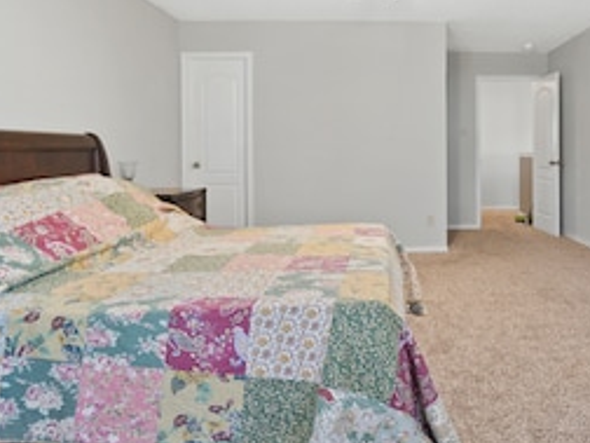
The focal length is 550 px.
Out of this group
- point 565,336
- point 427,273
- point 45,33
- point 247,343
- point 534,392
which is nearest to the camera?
point 247,343

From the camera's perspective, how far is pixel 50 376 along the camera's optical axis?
1.91 metres

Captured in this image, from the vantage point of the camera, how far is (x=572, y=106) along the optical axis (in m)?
5.74

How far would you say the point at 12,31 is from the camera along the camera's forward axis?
3170 millimetres

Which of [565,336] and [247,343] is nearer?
[247,343]

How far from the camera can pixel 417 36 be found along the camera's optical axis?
5129 mm

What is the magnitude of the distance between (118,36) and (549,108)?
473cm

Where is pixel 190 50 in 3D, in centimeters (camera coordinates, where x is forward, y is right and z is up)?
(554, -95, 172)

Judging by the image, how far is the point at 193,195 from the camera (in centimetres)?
433

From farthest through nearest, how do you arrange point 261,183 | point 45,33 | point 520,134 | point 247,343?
point 520,134 → point 261,183 → point 45,33 → point 247,343

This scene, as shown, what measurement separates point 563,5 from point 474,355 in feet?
11.1

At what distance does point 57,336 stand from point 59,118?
2093 mm

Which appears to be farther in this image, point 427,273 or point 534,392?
point 427,273

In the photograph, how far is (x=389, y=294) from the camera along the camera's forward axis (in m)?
1.86

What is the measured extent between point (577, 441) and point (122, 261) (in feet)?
6.34

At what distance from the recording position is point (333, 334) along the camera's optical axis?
5.69 feet

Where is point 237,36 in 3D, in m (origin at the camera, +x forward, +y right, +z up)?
(5.43, -0.50, 1.85)

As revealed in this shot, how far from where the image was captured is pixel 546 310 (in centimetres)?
334

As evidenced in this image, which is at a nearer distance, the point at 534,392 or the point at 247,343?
the point at 247,343

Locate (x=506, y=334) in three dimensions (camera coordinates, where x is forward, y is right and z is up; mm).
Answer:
(2976, 1198, -607)

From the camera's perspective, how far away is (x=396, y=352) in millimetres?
1697

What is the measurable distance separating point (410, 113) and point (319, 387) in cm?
402

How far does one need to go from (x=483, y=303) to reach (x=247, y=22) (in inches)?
139
